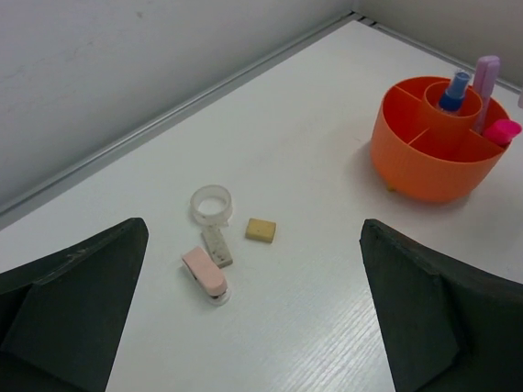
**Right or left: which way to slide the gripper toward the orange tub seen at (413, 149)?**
right

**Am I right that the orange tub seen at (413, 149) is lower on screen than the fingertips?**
no

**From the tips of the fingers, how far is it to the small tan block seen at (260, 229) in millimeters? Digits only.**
273

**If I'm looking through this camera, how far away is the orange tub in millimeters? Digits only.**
382

